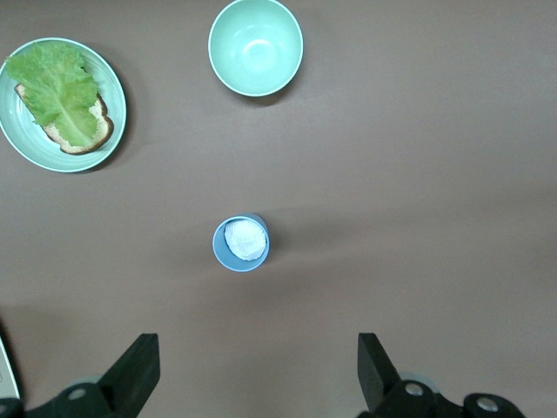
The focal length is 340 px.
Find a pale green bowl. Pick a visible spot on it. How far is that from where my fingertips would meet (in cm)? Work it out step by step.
Where the fingertips would meet: at (260, 340), depth ≈ 16.4 cm
Pale green bowl: at (256, 43), depth ≈ 51.0 cm
Forward = object depth - fingertip depth = 51.0 - 16.4 = 34.6 cm
Right of the fingertips ≈ -2.8 cm
Down from the fingertips ≈ -32.0 cm
Total distance = √(forward² + right² + down²) = √(34.6² + (-2.8)² + (-32.0)²) = 47.2 cm
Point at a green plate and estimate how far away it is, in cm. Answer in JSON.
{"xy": [23, 134], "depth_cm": 52.8}
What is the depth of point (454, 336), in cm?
59.7
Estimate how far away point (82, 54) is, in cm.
50.5
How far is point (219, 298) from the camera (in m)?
0.59
